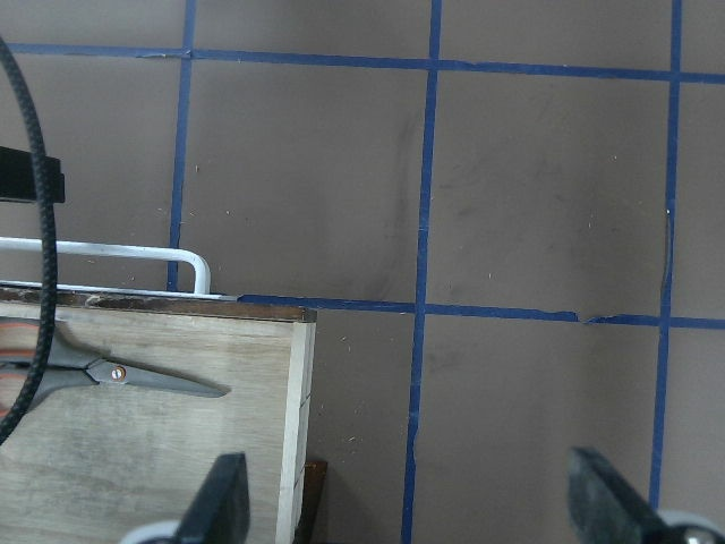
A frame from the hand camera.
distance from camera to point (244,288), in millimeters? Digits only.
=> 516
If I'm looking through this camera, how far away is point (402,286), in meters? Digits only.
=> 0.514
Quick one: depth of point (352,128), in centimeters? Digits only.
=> 51.5
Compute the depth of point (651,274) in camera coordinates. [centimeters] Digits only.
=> 51.1
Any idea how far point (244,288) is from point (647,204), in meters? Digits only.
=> 0.402
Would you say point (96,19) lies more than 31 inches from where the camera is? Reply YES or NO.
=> NO.
